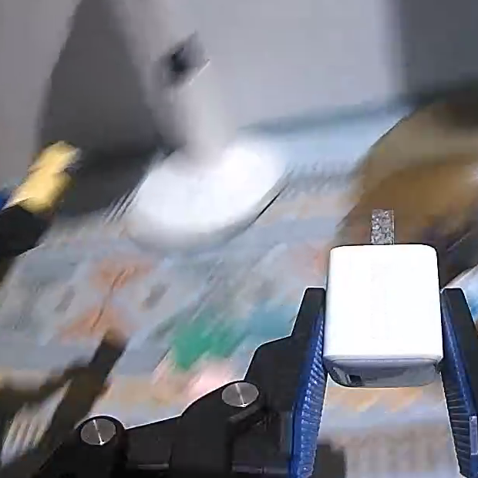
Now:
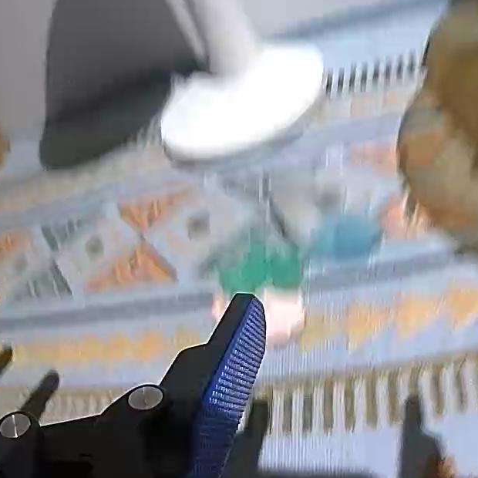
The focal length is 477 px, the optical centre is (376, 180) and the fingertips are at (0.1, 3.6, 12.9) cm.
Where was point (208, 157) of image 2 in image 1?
[173, 234]
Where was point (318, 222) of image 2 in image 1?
[257, 305]
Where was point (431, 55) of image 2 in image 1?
[371, 165]
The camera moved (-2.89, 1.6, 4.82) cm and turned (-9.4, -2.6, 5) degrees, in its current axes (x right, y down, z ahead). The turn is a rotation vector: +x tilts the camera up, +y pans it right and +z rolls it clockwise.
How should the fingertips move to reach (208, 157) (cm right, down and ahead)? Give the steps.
In image 1: (173, 234)
Lens distortion: too large to triangulate
Estimated depth: about 35.6 cm
Right of the camera: about -13.2 cm
Down from the camera: about -1.8 cm
Offset = (right, down, depth) - fingertips = (-13.2, -1.8, 35.6) - (0.1, 3.6, 12.9) = (-13.3, -5.4, 22.7) cm
Would the fingertips close on that exact spot? no
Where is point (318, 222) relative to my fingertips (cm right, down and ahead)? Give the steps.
In image 1: (257, 305)
Lens distortion: too large to triangulate
Estimated depth: about 29.8 cm
Right of the camera = (x - centre x) * depth / focal length = (318 - 376) * 29.8 / 477 = -3.6 cm
Down from the camera = (y - centre y) * depth / focal length = (222 - 180) * 29.8 / 477 = 2.6 cm
Offset = (right, down, depth) - fingertips = (-3.6, 2.6, 29.8) - (0.1, 3.6, 12.9) = (-3.7, -1.0, 16.9) cm
Would the fingertips close on that exact spot? no
